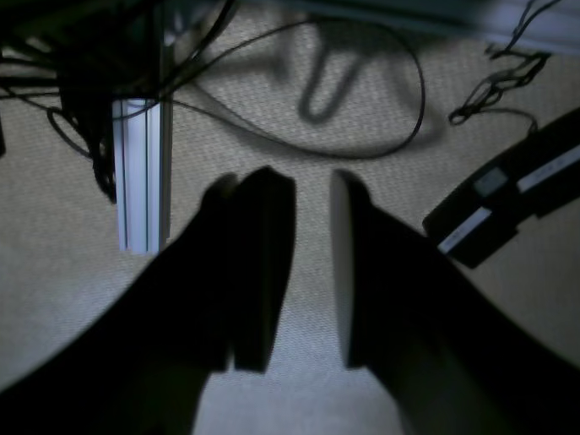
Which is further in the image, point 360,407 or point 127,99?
point 360,407

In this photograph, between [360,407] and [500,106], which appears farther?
[360,407]

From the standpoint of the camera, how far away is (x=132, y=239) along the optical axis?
681 millimetres

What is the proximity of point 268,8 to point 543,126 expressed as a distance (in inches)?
15.50

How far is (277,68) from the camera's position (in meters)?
0.590

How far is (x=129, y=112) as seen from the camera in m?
0.565

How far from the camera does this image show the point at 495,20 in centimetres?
49.9

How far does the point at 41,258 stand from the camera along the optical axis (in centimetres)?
75.1

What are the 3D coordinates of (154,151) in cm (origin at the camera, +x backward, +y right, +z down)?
(-60.7, -17.6, -8.6)

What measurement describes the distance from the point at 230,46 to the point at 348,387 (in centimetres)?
63.2

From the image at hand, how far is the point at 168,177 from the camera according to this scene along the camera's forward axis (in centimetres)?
66.0

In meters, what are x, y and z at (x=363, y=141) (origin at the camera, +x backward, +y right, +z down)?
(-0.640, 0.102, -0.105)

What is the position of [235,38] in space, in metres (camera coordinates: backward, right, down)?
(-0.570, -0.067, -0.220)

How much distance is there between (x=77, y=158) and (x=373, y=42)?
435mm

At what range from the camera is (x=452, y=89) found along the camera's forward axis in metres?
0.593

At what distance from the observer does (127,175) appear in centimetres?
62.0

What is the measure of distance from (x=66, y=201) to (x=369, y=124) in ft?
1.511

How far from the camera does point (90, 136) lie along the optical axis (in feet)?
1.940

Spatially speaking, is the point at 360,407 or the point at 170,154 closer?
the point at 170,154

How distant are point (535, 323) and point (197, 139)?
62.1 cm
